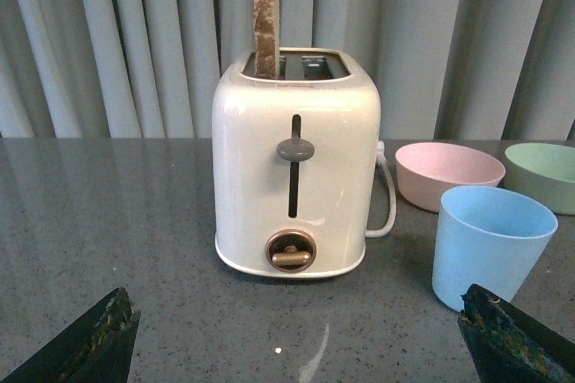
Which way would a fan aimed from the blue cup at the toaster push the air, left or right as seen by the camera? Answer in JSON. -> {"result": "left"}
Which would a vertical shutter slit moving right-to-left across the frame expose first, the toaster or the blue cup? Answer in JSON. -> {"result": "the blue cup"}
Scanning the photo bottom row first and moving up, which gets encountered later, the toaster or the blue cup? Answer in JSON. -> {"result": "the toaster"}
